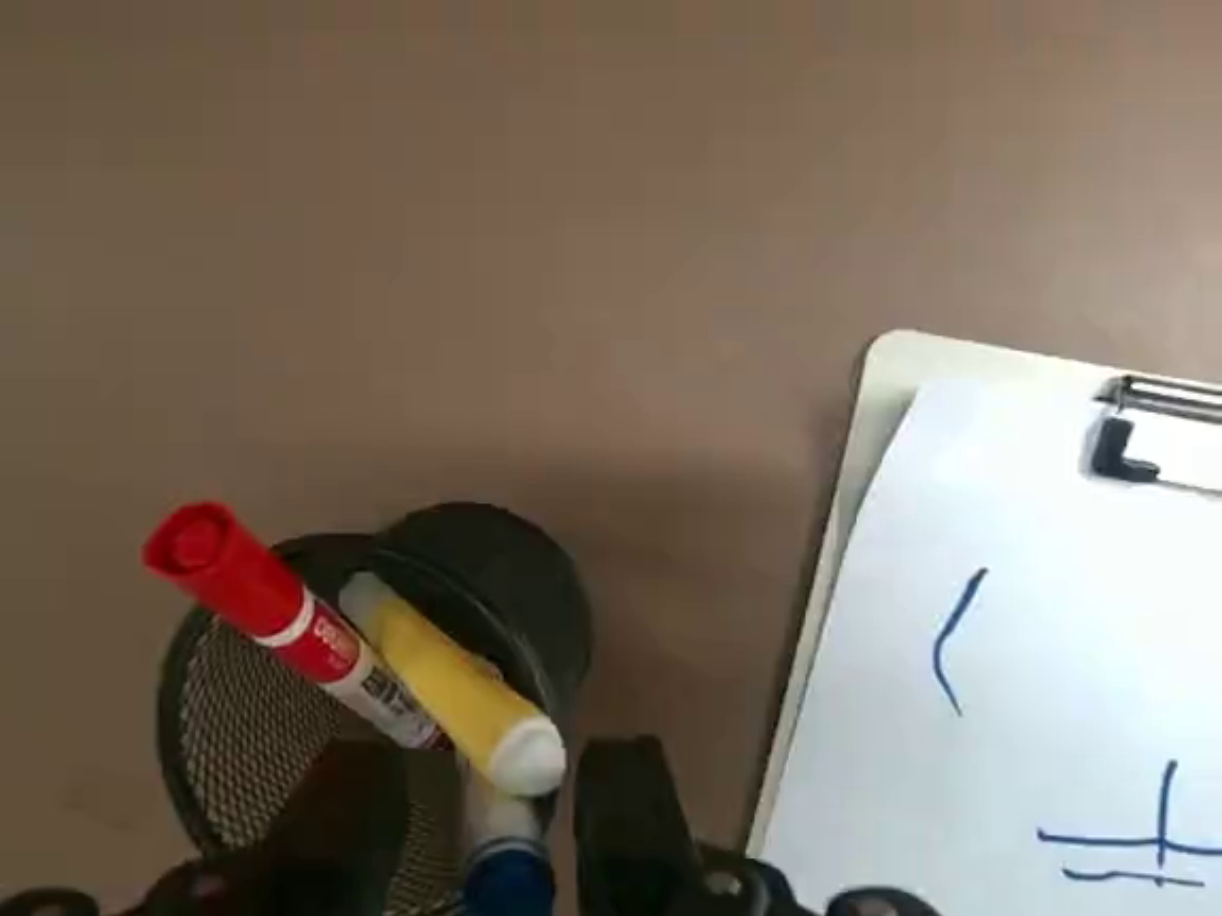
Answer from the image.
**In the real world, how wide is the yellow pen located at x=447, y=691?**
0.016 m.

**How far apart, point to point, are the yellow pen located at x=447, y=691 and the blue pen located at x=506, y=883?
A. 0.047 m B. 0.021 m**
A

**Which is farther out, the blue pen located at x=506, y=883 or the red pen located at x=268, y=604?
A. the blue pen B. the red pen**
B

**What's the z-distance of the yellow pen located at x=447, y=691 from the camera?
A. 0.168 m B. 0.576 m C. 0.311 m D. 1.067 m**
A

